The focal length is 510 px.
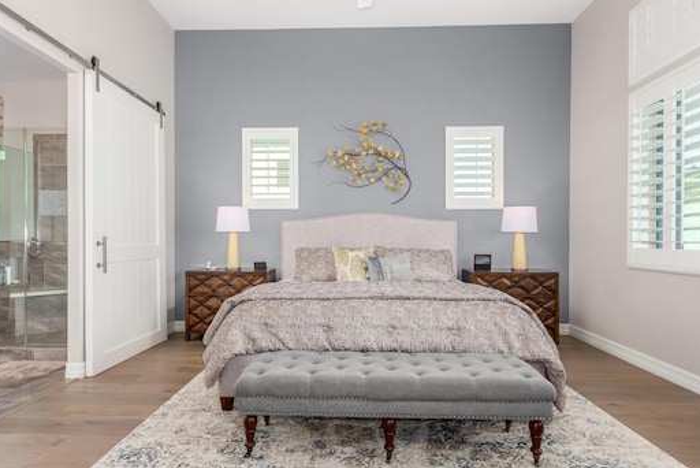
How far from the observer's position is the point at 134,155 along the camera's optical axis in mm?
4629

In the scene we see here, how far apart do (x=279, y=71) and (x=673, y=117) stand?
12.2ft

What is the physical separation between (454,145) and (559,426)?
3.36 meters

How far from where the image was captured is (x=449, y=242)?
5.42m

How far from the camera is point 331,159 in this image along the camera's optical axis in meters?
5.56

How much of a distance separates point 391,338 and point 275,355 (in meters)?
0.70

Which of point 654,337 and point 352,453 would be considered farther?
point 654,337

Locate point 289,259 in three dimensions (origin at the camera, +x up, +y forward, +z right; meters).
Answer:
(-0.27, 5.44, -0.65)

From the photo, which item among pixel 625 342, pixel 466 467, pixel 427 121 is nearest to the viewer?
pixel 466 467

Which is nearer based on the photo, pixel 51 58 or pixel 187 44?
pixel 51 58

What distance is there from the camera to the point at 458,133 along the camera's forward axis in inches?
218

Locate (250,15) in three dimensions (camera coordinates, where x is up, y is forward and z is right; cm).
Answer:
(223, 527, -102)

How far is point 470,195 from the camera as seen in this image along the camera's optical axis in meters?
5.53

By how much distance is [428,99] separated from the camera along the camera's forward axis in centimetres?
555

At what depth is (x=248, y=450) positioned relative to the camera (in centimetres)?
243

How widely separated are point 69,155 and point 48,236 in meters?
1.77

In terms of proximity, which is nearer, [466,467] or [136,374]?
[466,467]

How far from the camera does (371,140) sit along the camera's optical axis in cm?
554

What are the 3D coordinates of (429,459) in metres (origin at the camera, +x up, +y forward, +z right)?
(-1.06, 2.41, 0.38)

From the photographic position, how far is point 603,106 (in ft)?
15.9

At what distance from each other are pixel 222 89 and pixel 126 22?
127 centimetres

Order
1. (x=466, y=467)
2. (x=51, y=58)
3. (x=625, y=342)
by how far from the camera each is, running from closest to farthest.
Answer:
(x=466, y=467) → (x=51, y=58) → (x=625, y=342)

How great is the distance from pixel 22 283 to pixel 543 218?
5397 mm
